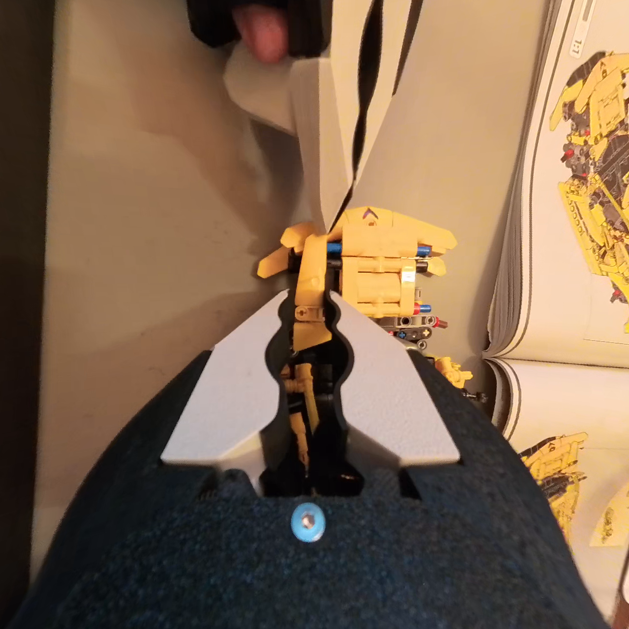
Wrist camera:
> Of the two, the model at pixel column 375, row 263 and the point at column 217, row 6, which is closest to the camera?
the point at column 217, row 6
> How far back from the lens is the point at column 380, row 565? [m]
0.043 m
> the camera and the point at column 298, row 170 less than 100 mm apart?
no
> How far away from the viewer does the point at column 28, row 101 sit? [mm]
145 mm
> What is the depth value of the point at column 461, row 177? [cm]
19.7 cm
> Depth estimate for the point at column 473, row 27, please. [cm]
18.7 cm
